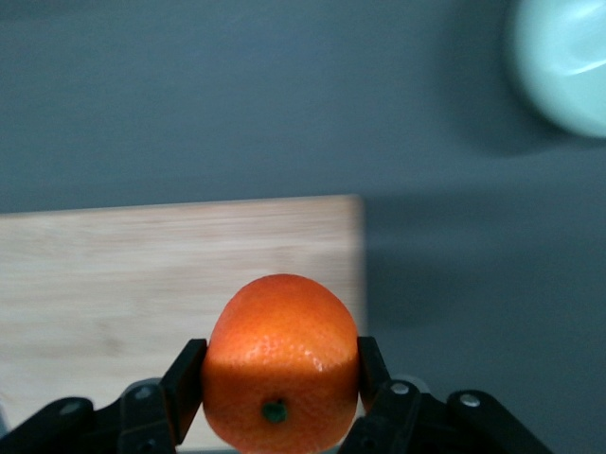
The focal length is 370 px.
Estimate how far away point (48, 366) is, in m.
0.32
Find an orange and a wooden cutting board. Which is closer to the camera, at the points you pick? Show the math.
Orange: at (280, 366), depth ≈ 12.6 cm
Wooden cutting board: at (108, 290), depth ≈ 29.9 cm
Comparison: 12.6 < 29.9
Closer: orange
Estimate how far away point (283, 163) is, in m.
0.28
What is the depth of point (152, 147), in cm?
27.7
